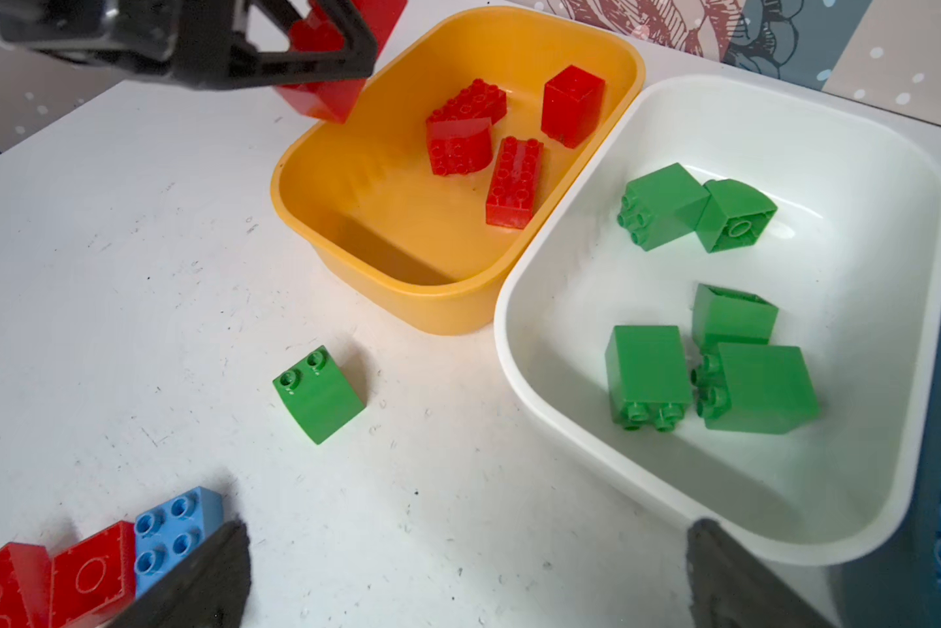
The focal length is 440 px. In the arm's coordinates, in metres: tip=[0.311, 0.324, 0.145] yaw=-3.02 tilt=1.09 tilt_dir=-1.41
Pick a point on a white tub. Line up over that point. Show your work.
White tub: at (848, 283)
Going straight down, the gripper lands at: (491, 586)
Offset right in the picture ≈ 0.217 m
Offset up in the picture ≈ 0.136 m
Picture right, in the arm's axes = (cos(yaw), sin(yaw)) = (cos(-3.02), sin(-3.02)) = (-0.993, -0.121)
Picture up, in the arm's axes = (-sin(yaw), cos(yaw)) = (0.121, -0.993)
Move = offset right · picture right + offset up · picture up = 0.217 · (-0.993, -0.121) + 0.136 · (0.121, -0.993) = (-0.199, -0.161) m
New position = tip + move = (0.311, 0.324) + (-0.199, -0.161) = (0.112, 0.163) m
Length of the move = √((-0.199)² + (-0.161)²) = 0.256 m
Lined up to begin with (within 0.02 m)? 0.256 ≥ 0.02, so no
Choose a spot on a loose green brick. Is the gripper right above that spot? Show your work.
Loose green brick: at (319, 393)
Going straight down, the gripper lands at: (491, 586)
Offset right in the picture ≈ -0.086 m
Offset up in the picture ≈ 0.080 m
Picture right, in the arm's axes = (cos(yaw), sin(yaw)) = (cos(-3.02), sin(-3.02)) = (-0.993, -0.121)
Picture up, in the arm's axes = (-sin(yaw), cos(yaw)) = (0.121, -0.993)
Move = offset right · picture right + offset up · picture up = -0.086 · (-0.993, -0.121) + 0.080 · (0.121, -0.993) = (0.095, -0.069) m
New position = tip + move = (0.311, 0.324) + (0.095, -0.069) = (0.406, 0.255) m
Length of the move = √(0.095² + (-0.069)²) = 0.117 m
Lined up (within 0.02 m)? 0.117 ≥ 0.02, so no
